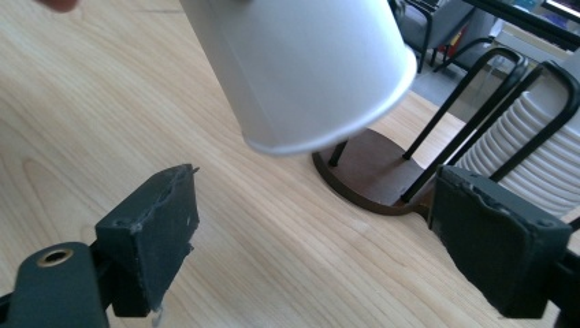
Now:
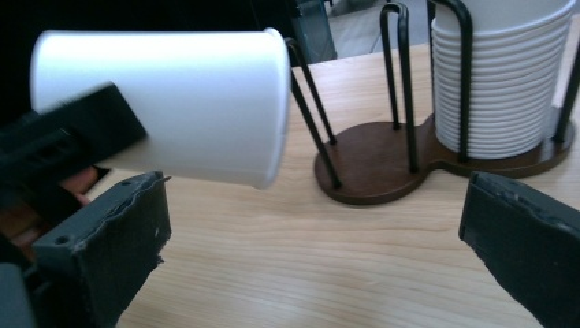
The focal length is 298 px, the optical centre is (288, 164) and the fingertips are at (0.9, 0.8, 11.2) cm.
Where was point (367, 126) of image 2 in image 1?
[381, 138]
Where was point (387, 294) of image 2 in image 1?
[327, 284]
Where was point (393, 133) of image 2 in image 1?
[401, 159]
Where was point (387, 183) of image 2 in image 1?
[376, 193]
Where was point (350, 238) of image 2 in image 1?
[318, 215]
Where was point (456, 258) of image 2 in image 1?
[399, 293]
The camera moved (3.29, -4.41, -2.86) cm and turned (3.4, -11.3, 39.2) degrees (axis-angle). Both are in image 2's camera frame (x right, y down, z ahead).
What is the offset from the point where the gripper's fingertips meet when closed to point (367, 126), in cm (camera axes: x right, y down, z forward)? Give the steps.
Match in image 1: (381, 138)
Lens distortion: small
With the camera's turn undone = (381, 138) rotated by (-3.4, 11.3, -39.2) degrees = (409, 77)
Shift in y = 77 - 126 = -49 px
Pixels from centre = 77 - 164 = -87 px
Depth = (focal length * move down - pixels from centre * move ahead) / shift = (298 * (-4.41) - (-87) * (-2.86)) / (-49) = (-1314.18 - 248.82) / (-49) = -1563 / (-49) = 31.9 cm
Right of the camera = (x - centre x) * depth / focal length = (367 - 288) * 31.9 / 298 = 8.5 cm
Down from the camera = (y - centre y) * depth / focal length = (126 - 164) * 31.9 / 298 = -4.1 cm
Offset = (right, down, depth) - fingertips = (8.5, -4.1, 31.9) - (0.9, 0.8, 11.2) = (7.6, -4.9, 20.7) cm
Is that point where the fingertips would close? no
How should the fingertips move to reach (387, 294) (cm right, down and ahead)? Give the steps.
Match in image 1: (327, 284)
Lens distortion: small
With the camera's turn undone = (327, 284) rotated by (-3.4, 11.3, -39.2) degrees = (468, 236)
Shift in x = 468 - 387 = 81 px
Pixels from centre = 468 - 288 = 180 px
Depth = (focal length * move right - pixels from centre * move ahead) / shift = (298 * 3.29 - 180 * (-2.86)) / 81 = (980.42 - (-514.8)) / 81 = 1495.22 / 81 = 18.5 cm
Right of the camera = (x - centre x) * depth / focal length = (387 - 288) * 18.5 / 298 = 6.1 cm
Down from the camera = (y - centre y) * depth / focal length = (294 - 164) * 18.5 / 298 = 8.1 cm
Offset = (right, down, depth) - fingertips = (6.1, 8.1, 18.5) - (0.9, 0.8, 11.2) = (5.2, 7.3, 7.3) cm
Is that point where the fingertips would close? no
